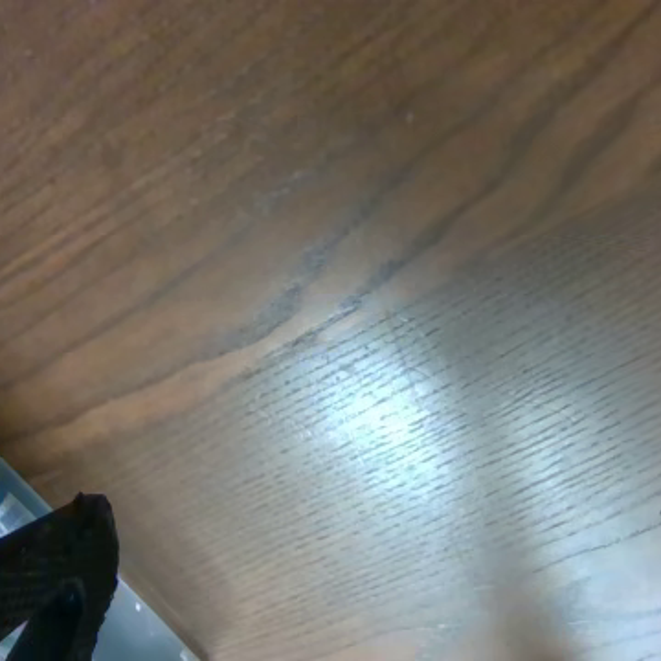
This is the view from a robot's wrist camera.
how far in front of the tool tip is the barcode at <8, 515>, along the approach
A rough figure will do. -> Approx. 13 cm
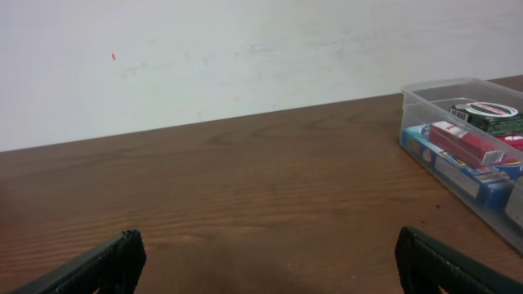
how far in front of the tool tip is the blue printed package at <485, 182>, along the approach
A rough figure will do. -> Approx. 19 cm
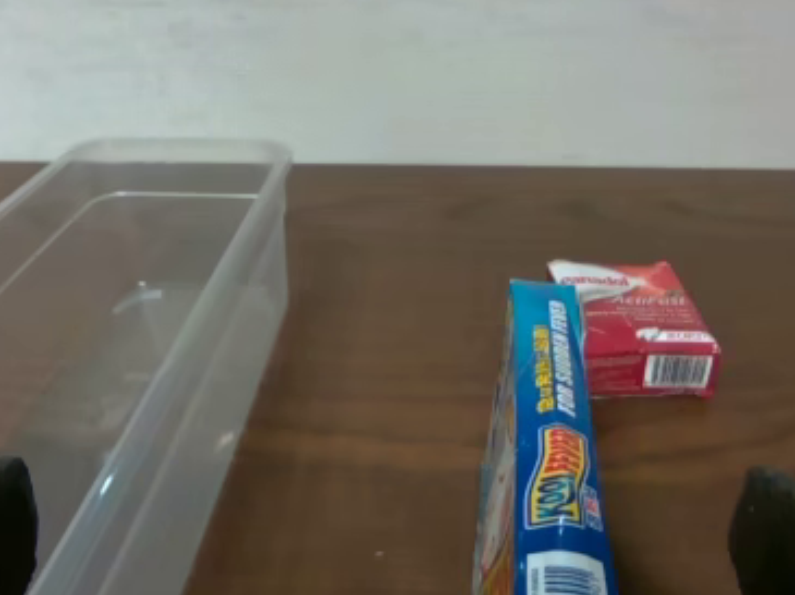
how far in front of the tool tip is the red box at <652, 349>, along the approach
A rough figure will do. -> Approx. 22 cm
